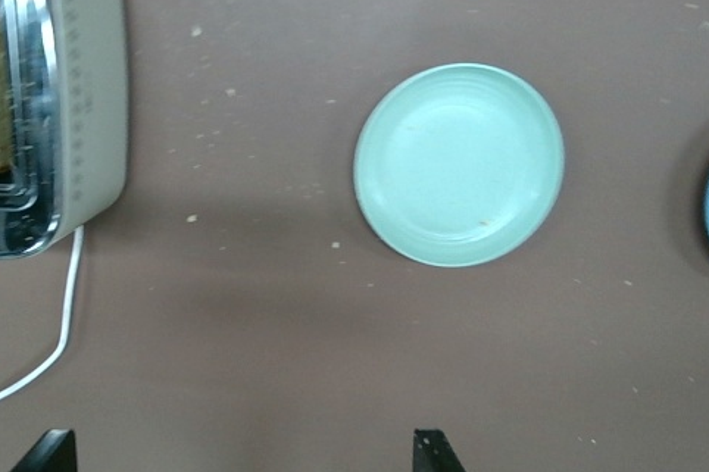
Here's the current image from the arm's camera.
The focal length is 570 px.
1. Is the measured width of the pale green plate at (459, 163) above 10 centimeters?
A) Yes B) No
A
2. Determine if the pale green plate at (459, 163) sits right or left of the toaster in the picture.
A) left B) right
B
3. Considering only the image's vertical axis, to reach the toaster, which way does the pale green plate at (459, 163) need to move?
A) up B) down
A
